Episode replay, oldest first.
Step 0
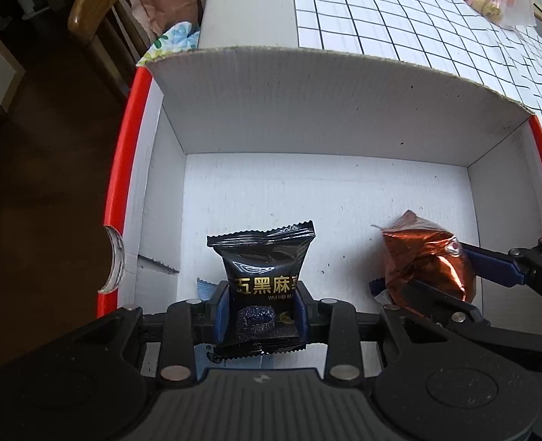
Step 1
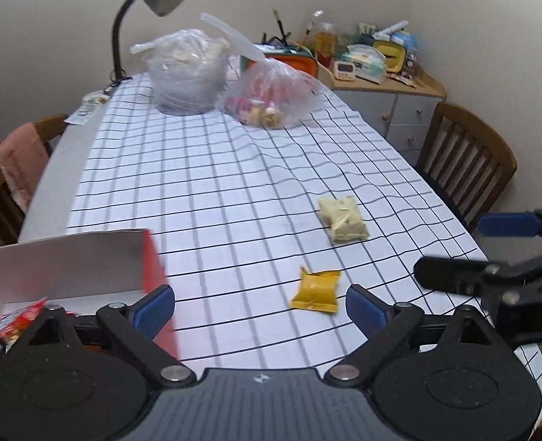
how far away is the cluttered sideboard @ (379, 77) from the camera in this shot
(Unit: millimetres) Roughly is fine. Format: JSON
{"value_mm": 889}
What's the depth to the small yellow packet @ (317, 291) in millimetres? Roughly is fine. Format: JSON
{"value_mm": 333}
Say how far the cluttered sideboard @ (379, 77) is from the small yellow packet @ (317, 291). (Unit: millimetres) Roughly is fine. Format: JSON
{"value_mm": 881}
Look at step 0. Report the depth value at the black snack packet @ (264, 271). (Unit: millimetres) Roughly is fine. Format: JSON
{"value_mm": 133}
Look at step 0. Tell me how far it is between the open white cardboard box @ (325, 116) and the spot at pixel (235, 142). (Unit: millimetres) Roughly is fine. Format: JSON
{"value_mm": 72}
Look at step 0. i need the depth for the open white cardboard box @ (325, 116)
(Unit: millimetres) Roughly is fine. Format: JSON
{"value_mm": 185}
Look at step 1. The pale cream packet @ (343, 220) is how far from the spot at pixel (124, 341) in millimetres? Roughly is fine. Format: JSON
{"value_mm": 355}
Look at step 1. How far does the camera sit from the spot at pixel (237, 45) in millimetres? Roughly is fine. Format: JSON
{"value_mm": 511}
